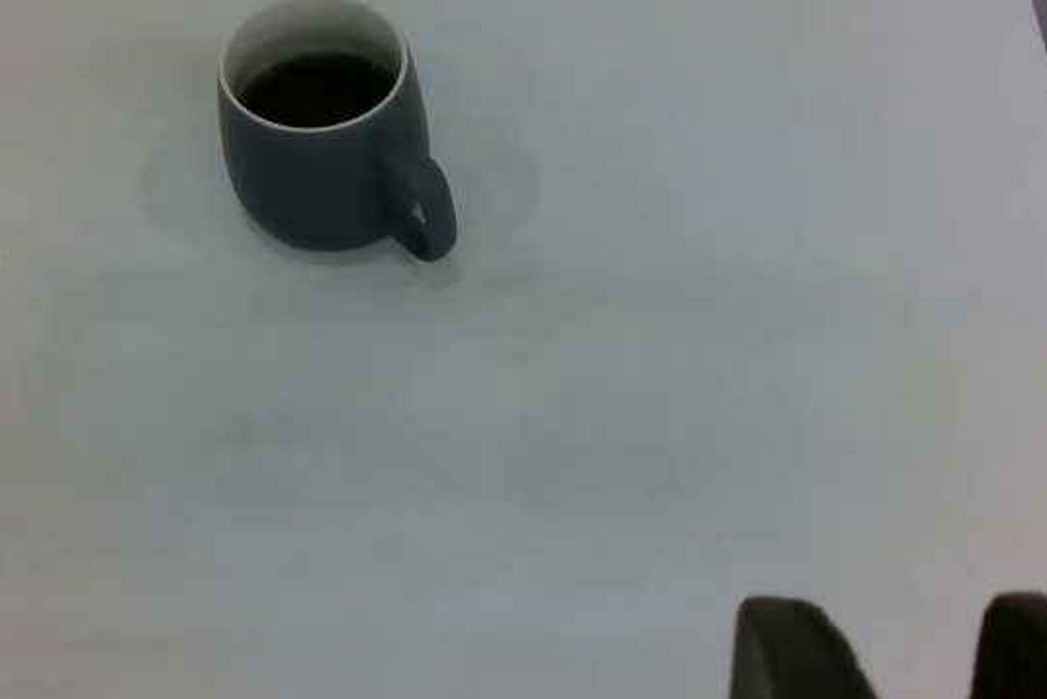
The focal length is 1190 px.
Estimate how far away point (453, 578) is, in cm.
48.6
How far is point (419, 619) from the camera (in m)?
0.478
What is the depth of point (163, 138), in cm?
59.8
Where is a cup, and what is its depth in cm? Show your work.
Location: (353, 183)
Opposite edges: (287, 0), (357, 247)
Apparent size = √((357 − 287)² + (247 − 0)²) = 257 px
Physical size ≈ 11.7 cm
Distance from the camera = focal length × physical size ÷ apparent size = 1190 × 11.7 ÷ 257 = 54.2 cm
